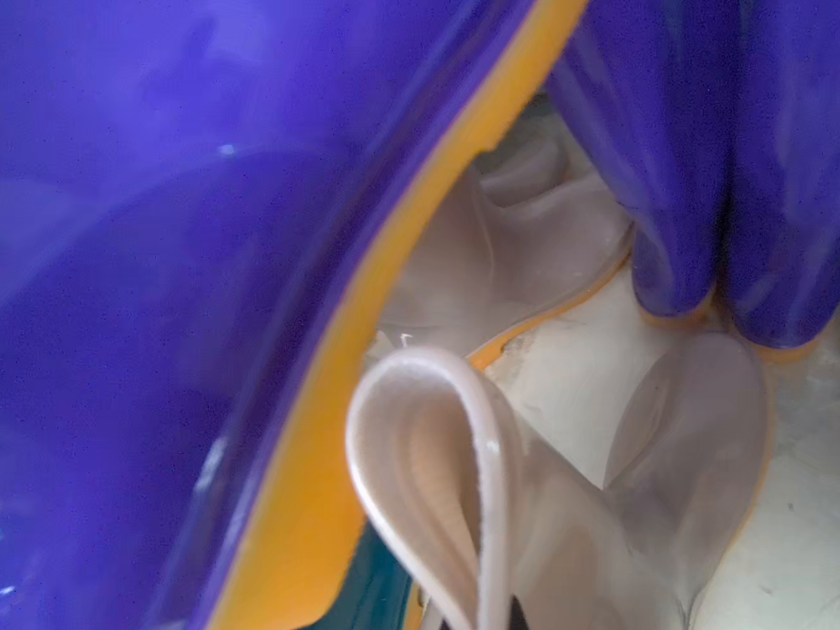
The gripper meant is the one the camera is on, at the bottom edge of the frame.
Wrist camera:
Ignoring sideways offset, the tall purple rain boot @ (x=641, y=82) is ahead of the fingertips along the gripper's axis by 12.0 cm.
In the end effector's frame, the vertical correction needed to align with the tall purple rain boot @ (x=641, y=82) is 10.7 cm up.
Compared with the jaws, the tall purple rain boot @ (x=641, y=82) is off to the right.
